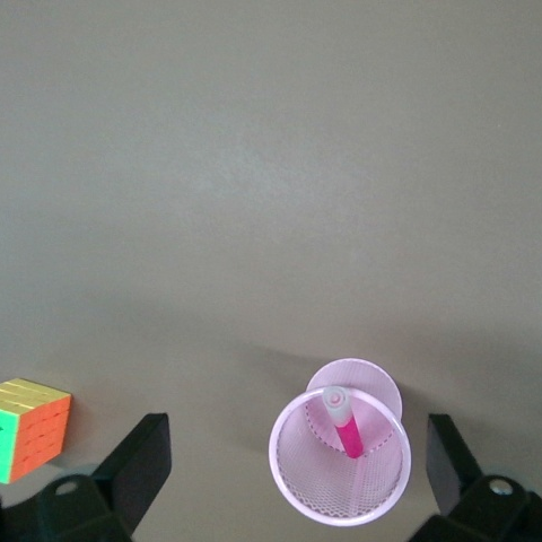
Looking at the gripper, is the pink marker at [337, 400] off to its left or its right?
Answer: right
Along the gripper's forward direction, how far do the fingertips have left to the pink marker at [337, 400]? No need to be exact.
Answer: 10 cm
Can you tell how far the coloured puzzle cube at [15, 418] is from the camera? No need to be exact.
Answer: 35 cm
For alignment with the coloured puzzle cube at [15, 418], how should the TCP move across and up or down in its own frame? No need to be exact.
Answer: 24 cm left and 7 cm down
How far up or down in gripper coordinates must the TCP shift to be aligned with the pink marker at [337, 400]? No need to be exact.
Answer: 2 cm down
